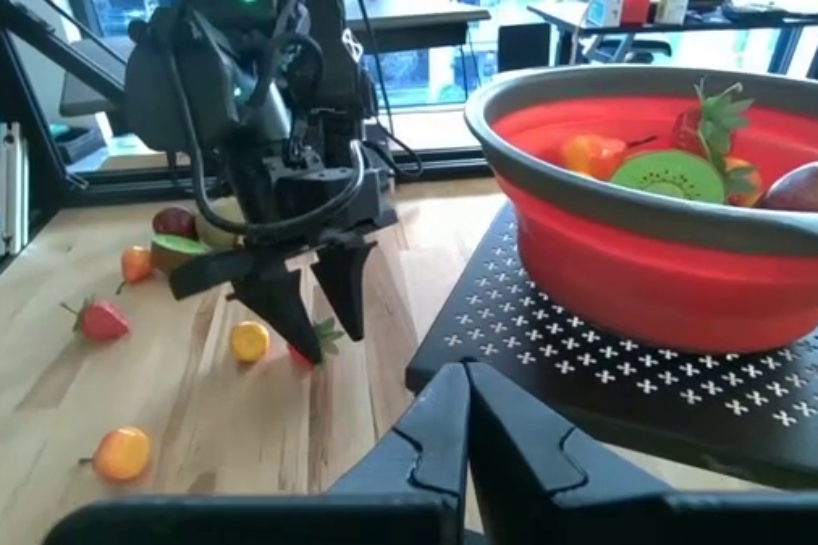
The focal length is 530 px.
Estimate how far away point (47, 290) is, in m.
0.503
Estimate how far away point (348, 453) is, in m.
0.344
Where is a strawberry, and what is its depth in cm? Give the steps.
Position in the image: (101, 324)
Edges: (75, 325), (120, 314)
Size in pixels = √((120 - 75)² + (325 - 314)²) = 46 px
Physical size ≈ 3.7 cm
Depth = focal length · physical size / size in pixels = 530 · 3.7 / 46 = 42.6 cm
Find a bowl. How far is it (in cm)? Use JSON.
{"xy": [700, 277], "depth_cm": 16.9}
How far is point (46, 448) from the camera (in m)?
0.348
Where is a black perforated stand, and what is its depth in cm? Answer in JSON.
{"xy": [794, 418], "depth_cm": 18.9}
